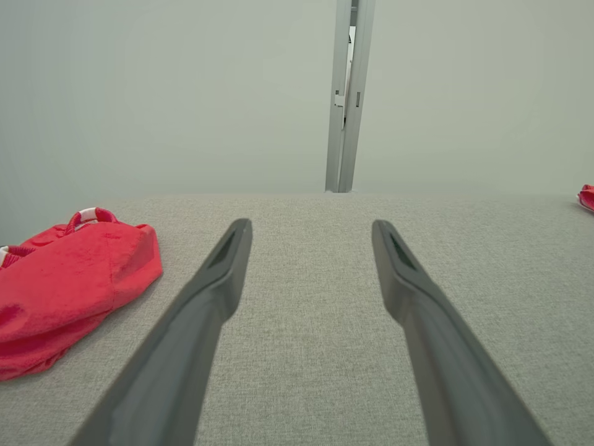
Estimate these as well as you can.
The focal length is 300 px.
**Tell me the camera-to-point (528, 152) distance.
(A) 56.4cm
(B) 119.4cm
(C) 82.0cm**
(C)

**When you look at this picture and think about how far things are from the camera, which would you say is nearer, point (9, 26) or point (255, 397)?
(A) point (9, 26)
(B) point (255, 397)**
(B)

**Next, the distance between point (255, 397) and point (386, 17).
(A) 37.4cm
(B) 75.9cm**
(B)

